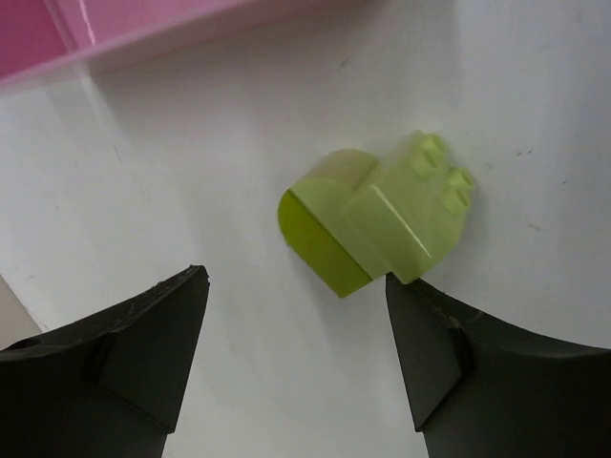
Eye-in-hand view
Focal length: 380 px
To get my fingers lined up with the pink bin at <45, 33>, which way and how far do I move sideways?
From here, 11.5 cm left.
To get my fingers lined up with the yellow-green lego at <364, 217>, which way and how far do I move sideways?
From here, 2.3 cm right.
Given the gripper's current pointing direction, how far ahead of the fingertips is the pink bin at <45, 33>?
Still 9.9 cm.
